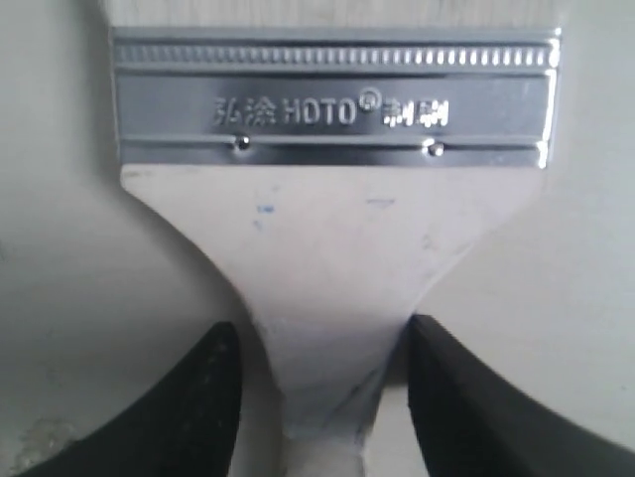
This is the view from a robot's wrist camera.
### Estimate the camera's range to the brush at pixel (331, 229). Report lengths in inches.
4.0in.

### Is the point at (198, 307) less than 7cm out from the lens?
No.

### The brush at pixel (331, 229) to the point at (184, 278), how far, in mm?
45mm.

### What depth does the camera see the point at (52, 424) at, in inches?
5.2in.

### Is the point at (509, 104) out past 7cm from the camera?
Yes.

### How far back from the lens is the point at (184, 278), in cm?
12.4cm.

